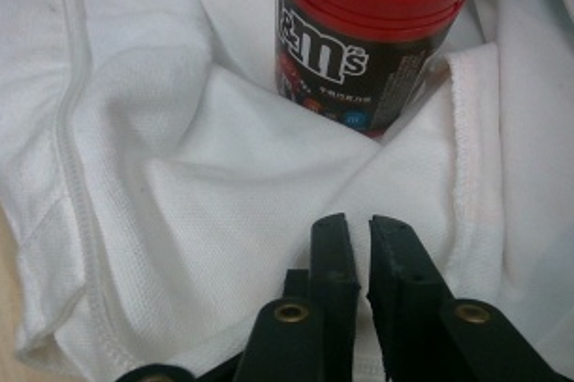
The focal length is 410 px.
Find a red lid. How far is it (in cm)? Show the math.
Position in the image: (375, 19)
Endpoints: (317, 19), (452, 19)
Span in pixels = 452 − 317 = 135 px
True span ≈ 4.2 cm
Distance = focal length × true span / span in pixels = 410 × 4.2 / 135 = 12.8 cm
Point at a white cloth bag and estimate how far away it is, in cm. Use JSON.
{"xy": [170, 174], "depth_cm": 10.7}
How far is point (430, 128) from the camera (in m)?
0.132
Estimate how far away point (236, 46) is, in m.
0.193
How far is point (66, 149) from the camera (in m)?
0.108
